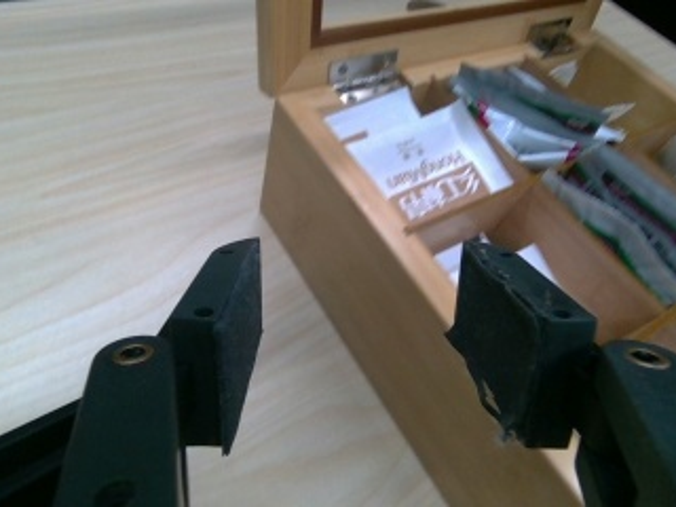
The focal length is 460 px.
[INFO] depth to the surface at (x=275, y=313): 21 centimeters
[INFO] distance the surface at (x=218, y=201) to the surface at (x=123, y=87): 11 centimeters
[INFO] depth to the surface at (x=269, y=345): 20 centimeters
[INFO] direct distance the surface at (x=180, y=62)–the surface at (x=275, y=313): 19 centimeters
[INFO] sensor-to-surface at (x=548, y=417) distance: 8 centimeters
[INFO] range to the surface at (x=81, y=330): 19 centimeters
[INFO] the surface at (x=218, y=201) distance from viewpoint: 24 centimeters
